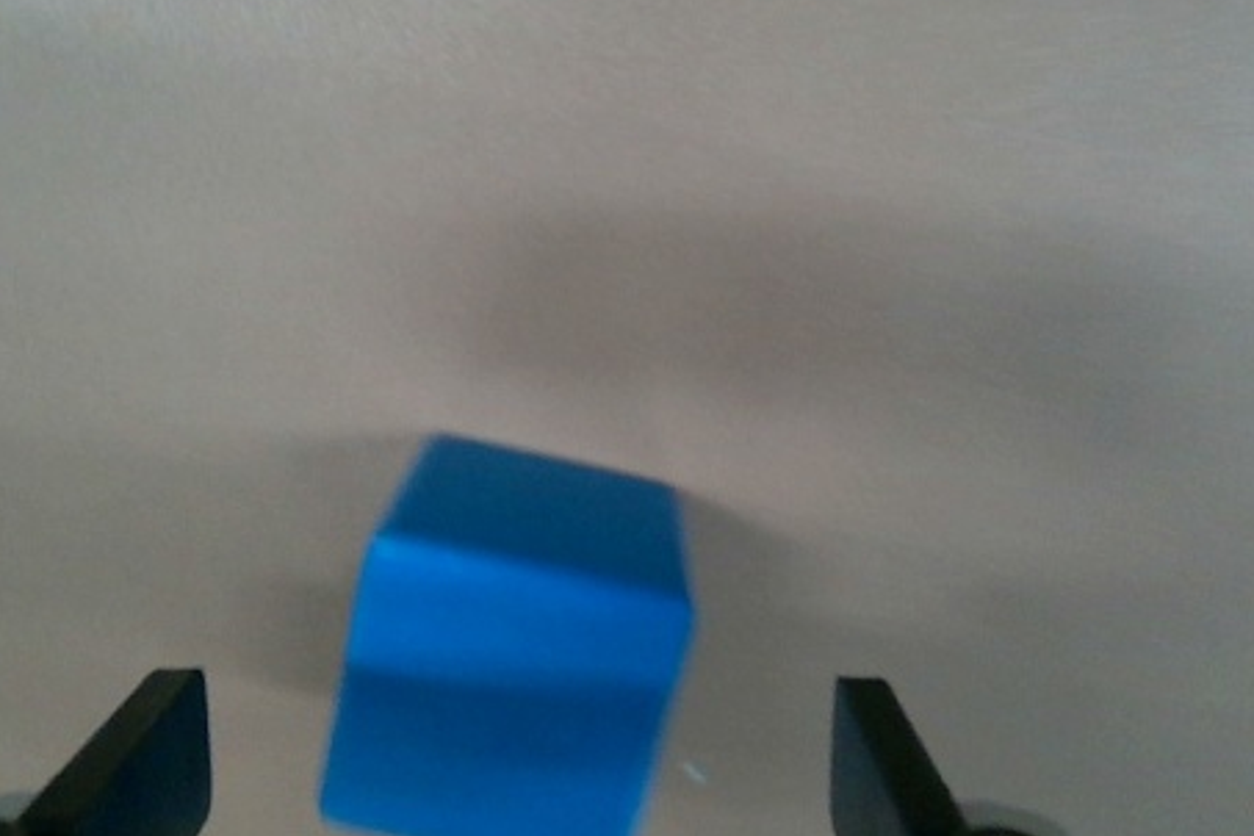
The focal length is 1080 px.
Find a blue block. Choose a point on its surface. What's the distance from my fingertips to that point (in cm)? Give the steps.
Where the fingertips would meet: at (531, 704), depth ≈ 16.4 cm
Blue block: at (507, 693), depth ≈ 16.2 cm
Forward = object depth − fingertip depth = 16.2 − 16.4 = -0.2 cm
Right of the fingertips ≈ -0.3 cm
Down from the fingertips ≈ -0.2 cm
Distance = √(forward² + right² + down²) = √((-0.2)² + (-0.3)² + (-0.2)²) = 0.4 cm
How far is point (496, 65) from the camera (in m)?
0.186
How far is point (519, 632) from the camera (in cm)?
16.0
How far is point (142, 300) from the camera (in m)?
0.195
